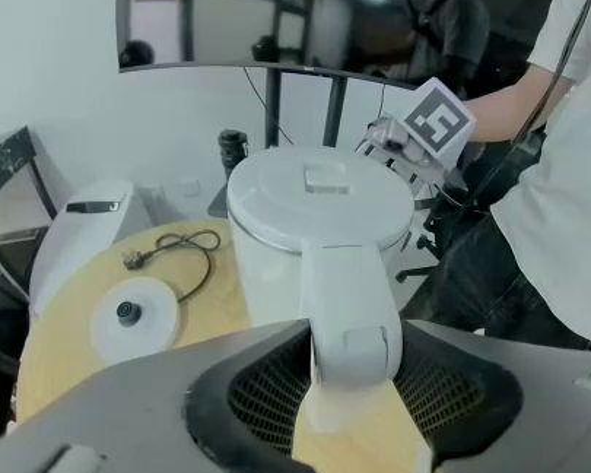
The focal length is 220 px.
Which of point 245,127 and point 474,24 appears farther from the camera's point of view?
point 245,127

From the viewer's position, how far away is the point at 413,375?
86 millimetres

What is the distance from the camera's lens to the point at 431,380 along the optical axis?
0.073 metres

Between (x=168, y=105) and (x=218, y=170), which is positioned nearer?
(x=168, y=105)

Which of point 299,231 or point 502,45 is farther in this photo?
point 502,45

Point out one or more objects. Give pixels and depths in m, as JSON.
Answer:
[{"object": "kettle handle", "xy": [352, 320], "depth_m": 0.098}]

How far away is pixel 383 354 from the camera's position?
0.301ft

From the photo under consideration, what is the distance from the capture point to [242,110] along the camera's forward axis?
88.7 cm

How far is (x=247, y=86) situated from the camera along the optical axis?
82.0 cm

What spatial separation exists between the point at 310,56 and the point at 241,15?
200 millimetres

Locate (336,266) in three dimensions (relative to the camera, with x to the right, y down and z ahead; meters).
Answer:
(0.020, 0.015, 0.108)

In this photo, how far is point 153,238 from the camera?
417mm

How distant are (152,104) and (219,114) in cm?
29.0

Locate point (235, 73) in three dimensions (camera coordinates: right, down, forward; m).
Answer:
(-0.277, -0.654, 0.771)

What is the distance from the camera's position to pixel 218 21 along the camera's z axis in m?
0.391

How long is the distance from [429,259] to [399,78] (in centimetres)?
133.2

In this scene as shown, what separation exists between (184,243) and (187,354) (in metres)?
0.367

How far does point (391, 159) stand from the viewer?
23.1cm
